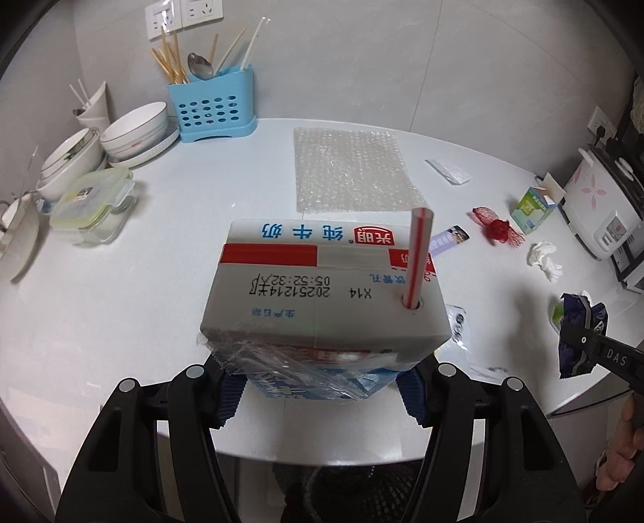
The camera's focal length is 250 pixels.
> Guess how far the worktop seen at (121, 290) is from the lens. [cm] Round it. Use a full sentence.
From the lens, the worktop seen at (121, 290) is about 23 centimeters away.
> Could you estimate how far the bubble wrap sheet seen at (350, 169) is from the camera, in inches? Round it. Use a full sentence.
The bubble wrap sheet seen at (350, 169) has a depth from the camera of 14 inches.
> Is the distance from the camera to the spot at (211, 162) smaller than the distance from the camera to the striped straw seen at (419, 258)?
No.
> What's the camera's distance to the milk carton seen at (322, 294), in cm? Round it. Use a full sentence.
The estimated depth of the milk carton seen at (322, 294) from the camera is 7 centimeters.
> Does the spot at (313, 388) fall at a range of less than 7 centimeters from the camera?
No.
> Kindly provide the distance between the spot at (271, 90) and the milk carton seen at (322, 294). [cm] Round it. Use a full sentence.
The distance of the spot at (271, 90) from the milk carton seen at (322, 294) is about 49 centimeters.
